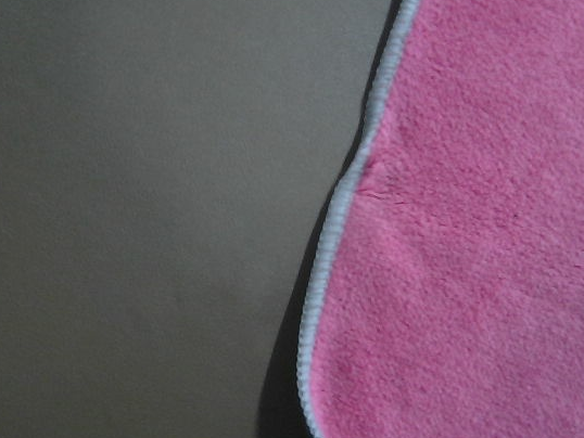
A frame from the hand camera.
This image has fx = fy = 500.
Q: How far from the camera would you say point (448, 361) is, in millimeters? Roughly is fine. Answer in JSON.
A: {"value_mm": 170}
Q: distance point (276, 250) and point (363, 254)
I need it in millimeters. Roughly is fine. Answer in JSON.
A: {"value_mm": 28}
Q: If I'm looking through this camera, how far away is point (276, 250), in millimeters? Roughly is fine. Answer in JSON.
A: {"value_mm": 161}
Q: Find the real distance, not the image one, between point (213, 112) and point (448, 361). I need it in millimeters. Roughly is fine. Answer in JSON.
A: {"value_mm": 114}
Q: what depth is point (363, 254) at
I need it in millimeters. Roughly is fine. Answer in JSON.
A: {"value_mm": 164}
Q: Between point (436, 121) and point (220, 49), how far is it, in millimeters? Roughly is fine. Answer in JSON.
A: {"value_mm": 76}
